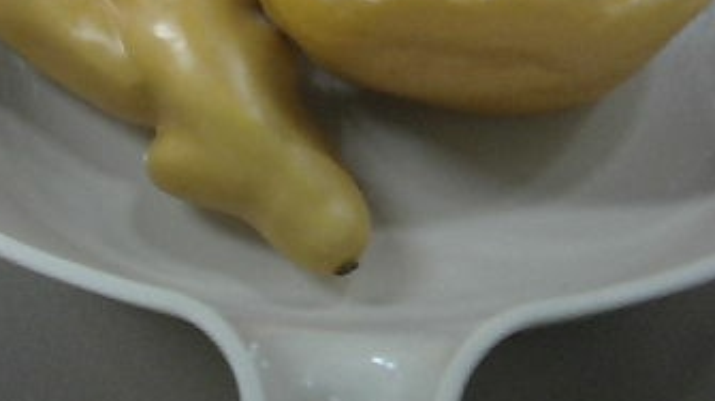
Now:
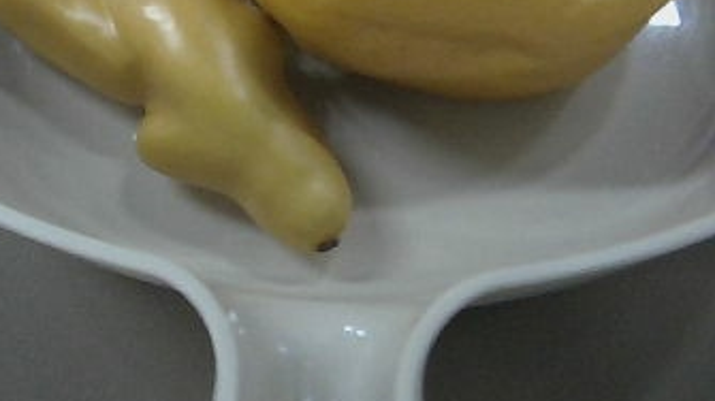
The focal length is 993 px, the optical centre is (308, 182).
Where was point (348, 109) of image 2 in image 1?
[364, 126]
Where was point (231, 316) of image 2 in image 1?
[253, 349]
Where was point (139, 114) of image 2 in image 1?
[150, 134]
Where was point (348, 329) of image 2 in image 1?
[376, 361]
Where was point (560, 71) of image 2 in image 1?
[584, 86]
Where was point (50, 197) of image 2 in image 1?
[58, 221]
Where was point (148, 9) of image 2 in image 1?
[158, 28]
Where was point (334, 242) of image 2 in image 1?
[353, 264]
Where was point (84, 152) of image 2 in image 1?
[92, 174]
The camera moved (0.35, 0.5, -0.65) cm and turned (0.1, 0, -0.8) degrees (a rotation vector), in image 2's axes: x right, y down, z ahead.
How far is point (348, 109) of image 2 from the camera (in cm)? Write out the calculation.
Match in image 1: (364, 126)
Lens distortion: small
Corrected for the turn = (364, 126) rotated by (-0.1, 0, 0.8) degrees = (365, 129)
Disparity in y = 129 - 109 = 20 px
Pixels from centre = 129 - 182 = -53 px
Depth = (focal length * move down - pixels from centre * move ahead) / disparity = (993 * 0.5 - (-53) * (-0.65)) / 20 = (496.5 - 34.45) / 20 = 462.05 / 20 = 23.1 cm
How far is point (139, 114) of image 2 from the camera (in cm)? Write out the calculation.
Match in image 1: (150, 134)
Lens distortion: small
Corrected for the turn = (150, 134) rotated by (-0.1, 0, 0.8) degrees = (151, 134)
Disparity in y = 134 - 114 = 20 px
Pixels from centre = 134 - 182 = -48 px
Depth = (focal length * move down - pixels from centre * move ahead) / disparity = (993 * 0.5 - (-48) * (-0.65)) / 20 = (496.5 - 31.2) / 20 = 465.3 / 20 = 23.3 cm
